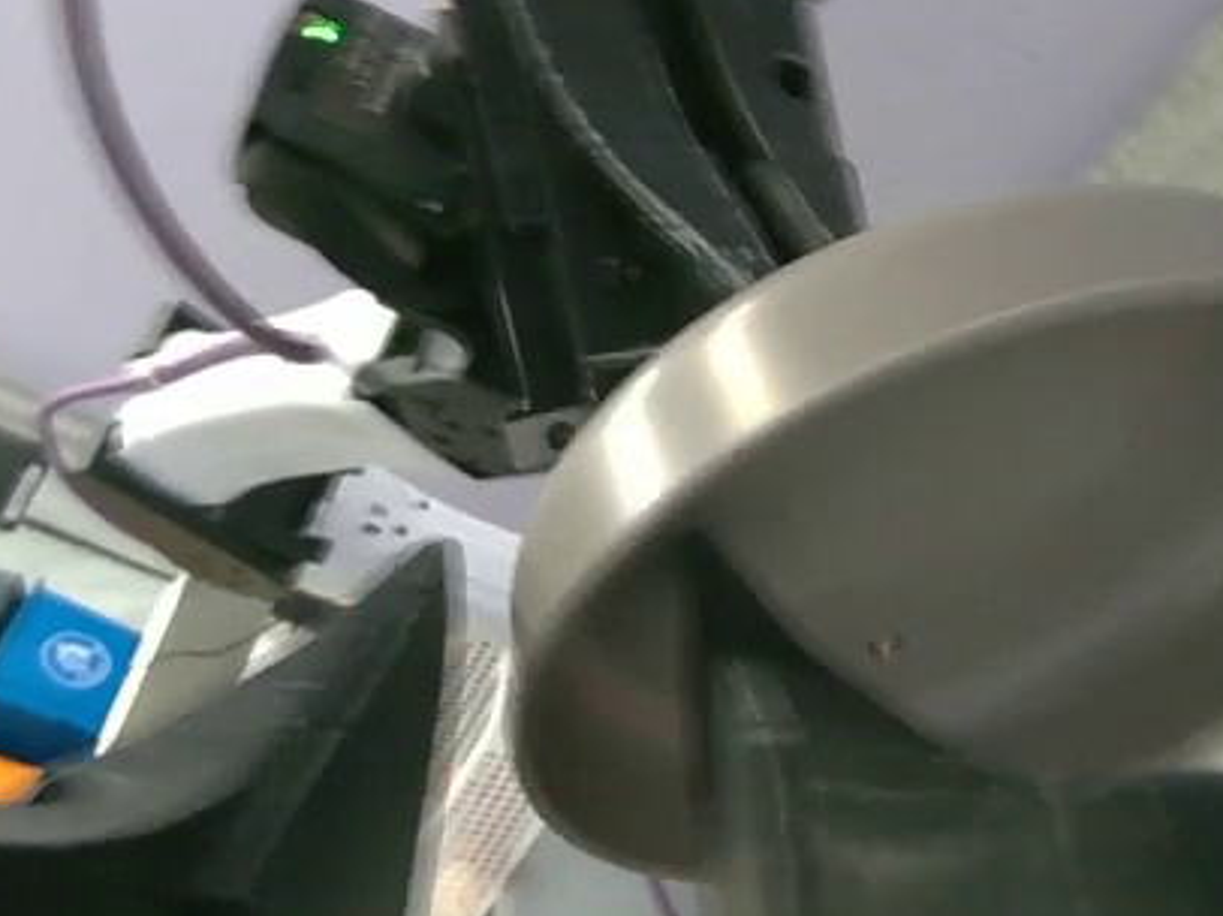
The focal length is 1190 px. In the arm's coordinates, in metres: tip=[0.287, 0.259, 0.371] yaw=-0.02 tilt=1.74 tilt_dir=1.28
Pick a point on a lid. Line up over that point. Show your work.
Lid: pixel (1073, 468)
Going straight down, the gripper lands: right of the image
Gap right in the image ≈ 0.042 m, ignoring height (the point only appears left of the landing spot because of the viewpoint)
Gap up in the image ≈ 0.009 m
Image right, in the arm's axes = (cos(yaw), sin(yaw)) = (cos(-0.02), sin(-0.02)) = (1.000, -0.020)
Image up, in the arm's axes = (-sin(yaw), cos(yaw)) = (0.020, 1.000)
Move = gap right · image right + gap up · image up = 0.042 · (1.000, -0.020) + 0.009 · (0.020, 1.000) = (0.042, 0.008) m
Target = tip + move = (0.287, 0.259) + (0.042, 0.008) = (0.329, 0.267) m
Length of the move = √(0.042² + 0.008²) = 0.043 m
Lined up before moving (within 0.02 m)? 0.043 ≥ 0.02, so no
